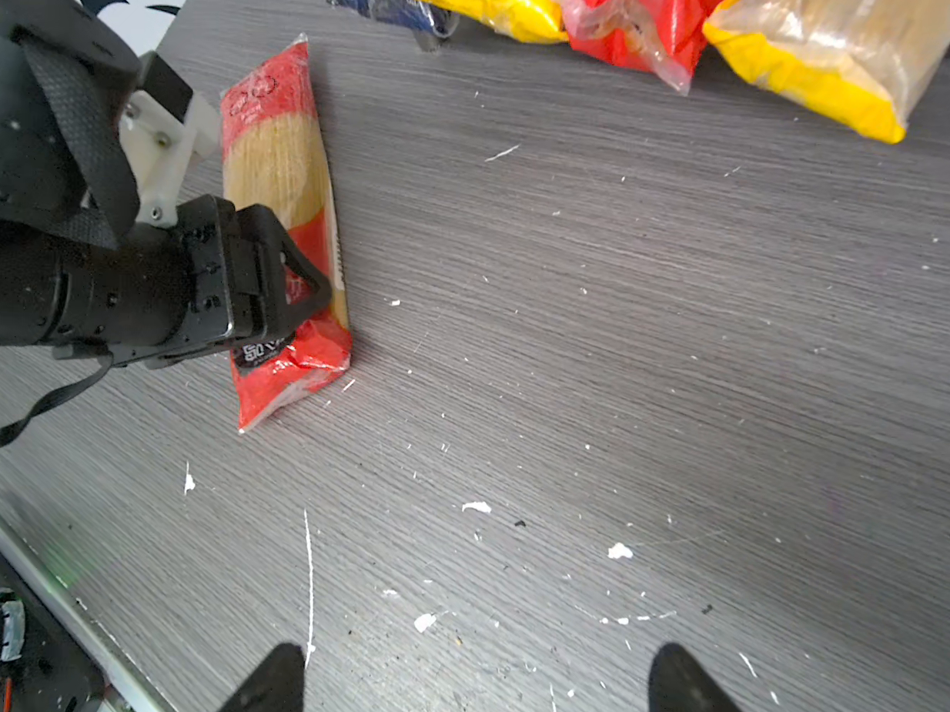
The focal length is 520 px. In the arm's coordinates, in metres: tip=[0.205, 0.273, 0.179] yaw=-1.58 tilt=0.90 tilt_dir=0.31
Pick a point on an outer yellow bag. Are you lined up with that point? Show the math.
Outer yellow bag: at (844, 32)
Spot straight below the gripper: (611, 618)
Offset right in the image ≈ 0.114 m
Offset up in the image ≈ 0.185 m
Image right, in the arm's axes = (cos(yaw), sin(yaw)) = (cos(-1.58), sin(-1.58)) = (-0.009, -1.000)
Image up, in the arm's axes = (-sin(yaw), cos(yaw)) = (1.000, -0.009)
Move = offset right × image right + offset up × image up = 0.114 × (-0.009, -1.000) + 0.185 × (1.000, -0.009) = (0.184, -0.116) m
Goal = tip + move = (0.205, 0.273) + (0.184, -0.116) = (0.389, 0.157) m
Length of the move = √(0.184² + (-0.116)²) = 0.218 m
Lined up (within 0.02 m)? 0.218 ≥ 0.02, so no
